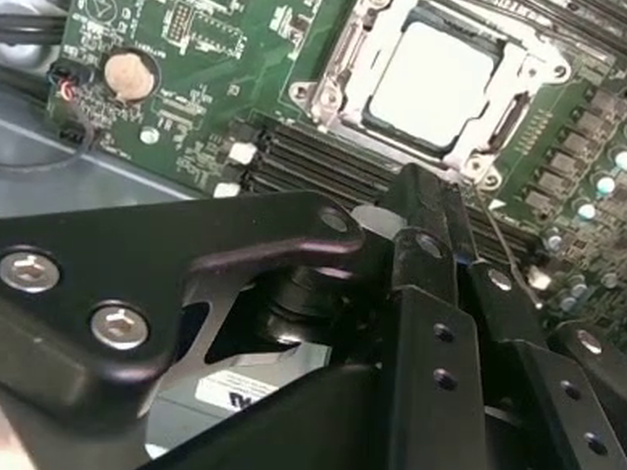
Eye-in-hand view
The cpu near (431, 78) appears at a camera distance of 25.9 cm.
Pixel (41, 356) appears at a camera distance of 6.8 cm.
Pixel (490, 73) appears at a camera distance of 25.7 cm.
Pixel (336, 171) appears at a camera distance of 29.0 cm.
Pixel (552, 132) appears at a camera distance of 27.5 cm.
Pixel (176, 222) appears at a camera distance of 9.4 cm.
